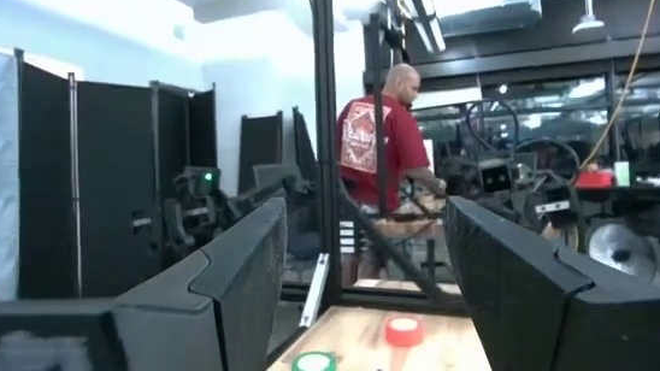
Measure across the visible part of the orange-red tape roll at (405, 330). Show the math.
Real size ~ 6.2 cm
Edge pixels: (384, 331), (423, 331)
Apparent size = 423 - 384 = 39 px
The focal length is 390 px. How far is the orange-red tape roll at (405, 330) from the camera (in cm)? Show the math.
Distance = focal length * real size / apparent size = 390 * 6.2 / 39 = 62.0 cm
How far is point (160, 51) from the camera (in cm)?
405.4
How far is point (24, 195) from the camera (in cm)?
225.6
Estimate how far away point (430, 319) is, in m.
0.715
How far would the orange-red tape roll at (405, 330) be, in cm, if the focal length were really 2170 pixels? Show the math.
Distance = focal length * real size / apparent size = 2170 * 6.2 / 39 = 345.0 cm
